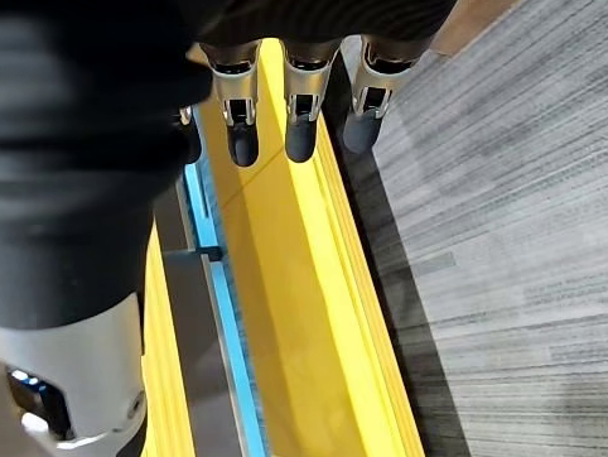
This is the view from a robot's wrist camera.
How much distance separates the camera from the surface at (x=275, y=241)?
The surface at (x=275, y=241) lies at roughly 825 millimeters from the camera.
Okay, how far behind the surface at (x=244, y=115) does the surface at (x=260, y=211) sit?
Compared with the surface at (x=244, y=115), the surface at (x=260, y=211) is farther from the lens by 704 millimeters.
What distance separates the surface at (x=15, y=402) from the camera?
The distance from the camera to the surface at (x=15, y=402) is 70 millimeters.
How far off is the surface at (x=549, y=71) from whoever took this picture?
The surface at (x=549, y=71) sits 572 millimeters from the camera.
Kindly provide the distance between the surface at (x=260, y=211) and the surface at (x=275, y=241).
The straight-line distance between the surface at (x=260, y=211) and the surface at (x=275, y=241) is 85 millimeters.
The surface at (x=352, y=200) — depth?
The depth of the surface at (x=352, y=200) is 885 millimeters.
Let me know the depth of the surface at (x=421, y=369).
The picture puts the surface at (x=421, y=369) at a depth of 789 millimeters.
